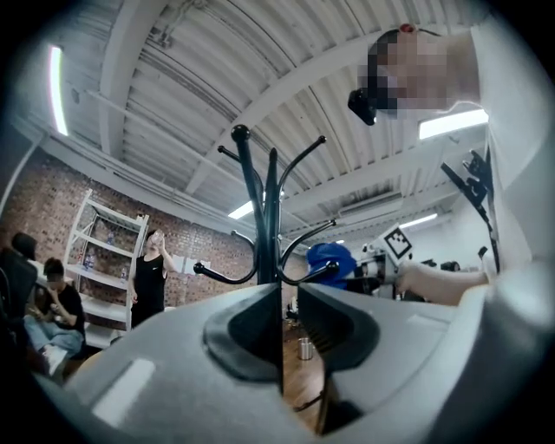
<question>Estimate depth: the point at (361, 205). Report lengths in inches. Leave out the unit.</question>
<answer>94.5</answer>
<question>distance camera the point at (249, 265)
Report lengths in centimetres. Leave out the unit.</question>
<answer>303.5</answer>
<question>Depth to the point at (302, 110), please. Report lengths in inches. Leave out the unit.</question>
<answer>43.2</answer>
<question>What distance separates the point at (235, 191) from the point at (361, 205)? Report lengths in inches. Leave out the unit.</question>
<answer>97.7</answer>
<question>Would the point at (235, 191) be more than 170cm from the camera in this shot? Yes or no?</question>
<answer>Yes</answer>
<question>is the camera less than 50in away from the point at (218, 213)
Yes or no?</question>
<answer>No</answer>
